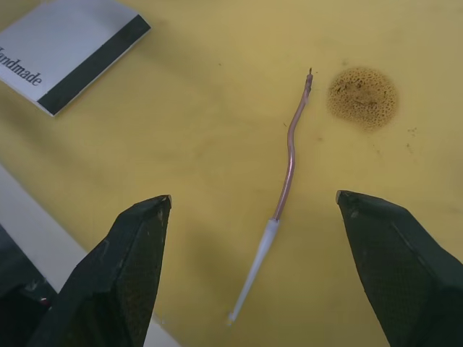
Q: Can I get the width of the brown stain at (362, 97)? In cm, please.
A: 3.7 cm
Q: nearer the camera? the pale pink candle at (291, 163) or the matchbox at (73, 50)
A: The pale pink candle
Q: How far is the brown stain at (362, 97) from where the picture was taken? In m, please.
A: 0.154 m
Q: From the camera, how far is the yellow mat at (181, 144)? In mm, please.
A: 150 mm
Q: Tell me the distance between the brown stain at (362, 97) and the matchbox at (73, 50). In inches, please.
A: 6.8 in
